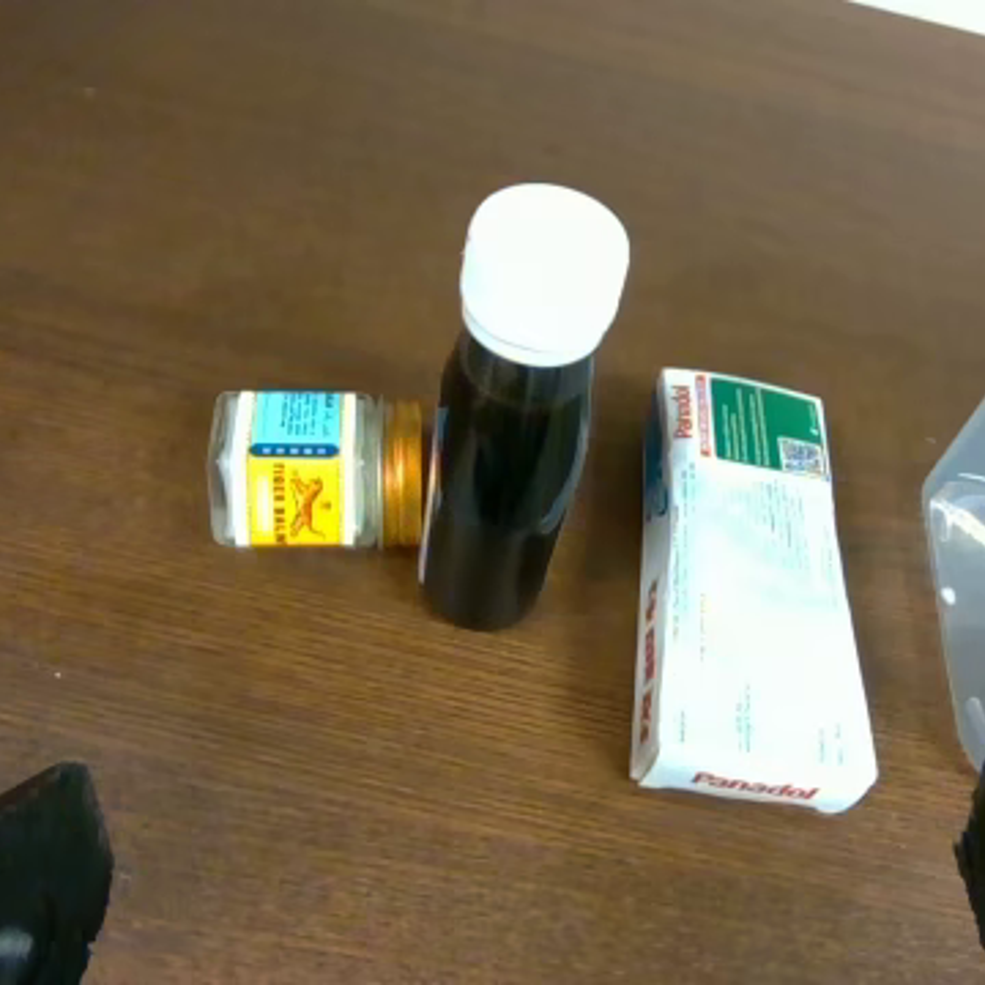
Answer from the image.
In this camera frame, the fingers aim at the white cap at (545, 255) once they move up.
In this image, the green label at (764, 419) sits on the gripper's right.
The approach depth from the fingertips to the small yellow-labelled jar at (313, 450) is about 124 millimeters.
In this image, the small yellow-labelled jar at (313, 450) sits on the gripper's left.
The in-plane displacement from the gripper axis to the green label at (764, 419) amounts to 65 millimeters to the right and 23 millimeters down.
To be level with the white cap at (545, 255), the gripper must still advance 92 millimeters.
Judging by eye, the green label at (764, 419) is 260 millimeters from the camera.
